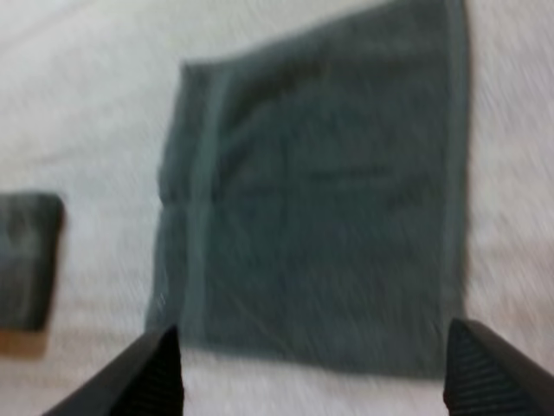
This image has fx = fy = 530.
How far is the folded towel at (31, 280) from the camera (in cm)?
57.3
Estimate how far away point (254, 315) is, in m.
0.43
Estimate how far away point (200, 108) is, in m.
0.52
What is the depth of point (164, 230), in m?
0.50
